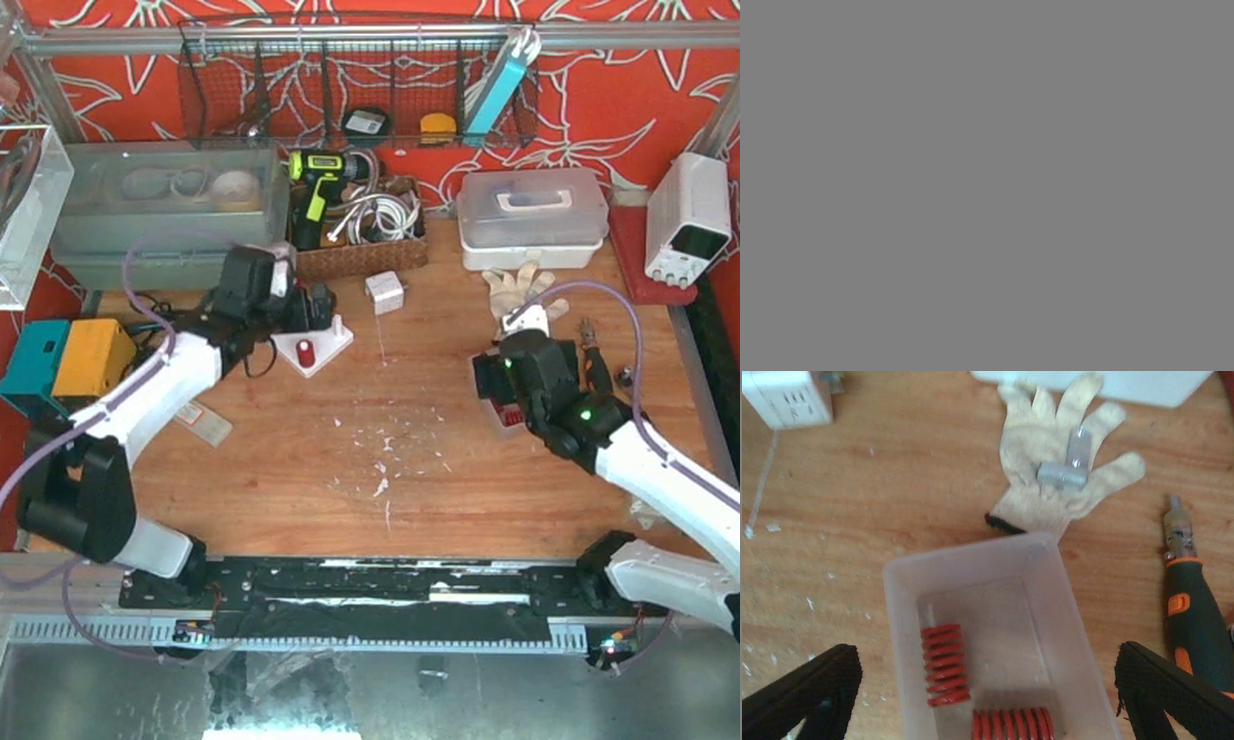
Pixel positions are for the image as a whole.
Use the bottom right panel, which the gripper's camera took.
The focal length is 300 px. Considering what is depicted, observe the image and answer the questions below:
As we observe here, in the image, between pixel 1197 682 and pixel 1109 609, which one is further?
pixel 1109 609

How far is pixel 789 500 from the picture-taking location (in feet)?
0.862

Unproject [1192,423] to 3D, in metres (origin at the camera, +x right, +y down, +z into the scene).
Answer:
(0.239, -0.150, 0.341)

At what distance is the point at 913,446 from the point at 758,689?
23.8 centimetres

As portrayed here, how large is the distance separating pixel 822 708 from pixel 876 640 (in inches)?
6.01

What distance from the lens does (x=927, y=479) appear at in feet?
0.929

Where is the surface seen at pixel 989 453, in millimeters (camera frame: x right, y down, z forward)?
(4, -101, 300)

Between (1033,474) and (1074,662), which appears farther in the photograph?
(1033,474)

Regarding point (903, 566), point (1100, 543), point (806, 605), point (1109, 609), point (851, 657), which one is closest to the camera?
point (851, 657)

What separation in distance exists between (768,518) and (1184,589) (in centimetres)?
35.5

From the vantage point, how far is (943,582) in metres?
0.225

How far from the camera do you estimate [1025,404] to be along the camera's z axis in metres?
0.305

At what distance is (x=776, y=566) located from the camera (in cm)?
24.1

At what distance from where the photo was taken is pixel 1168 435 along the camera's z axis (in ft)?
1.087

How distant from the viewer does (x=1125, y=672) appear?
0.089 meters

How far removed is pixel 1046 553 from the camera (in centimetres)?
19.8

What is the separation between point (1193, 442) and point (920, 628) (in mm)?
352
